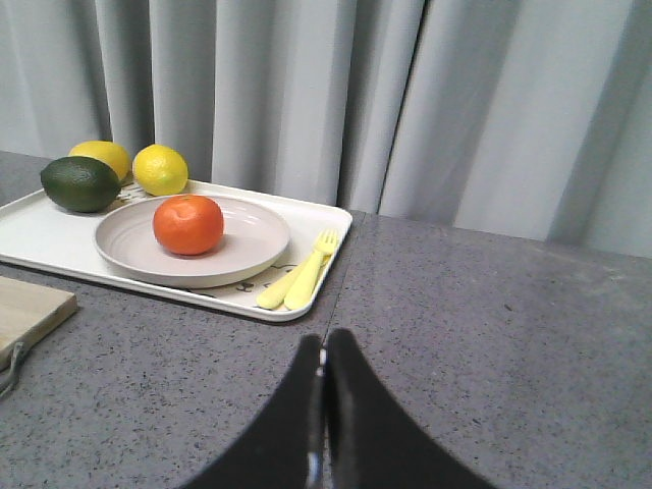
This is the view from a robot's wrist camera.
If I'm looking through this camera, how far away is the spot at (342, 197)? It's 71.0 centimetres away.
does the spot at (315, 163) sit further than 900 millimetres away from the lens no
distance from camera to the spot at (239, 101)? 65.0 centimetres from the camera.
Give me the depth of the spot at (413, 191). Somewhere near 66.5 centimetres.
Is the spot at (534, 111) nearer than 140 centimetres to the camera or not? yes
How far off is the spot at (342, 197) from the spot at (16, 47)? Close to 49.7 centimetres.
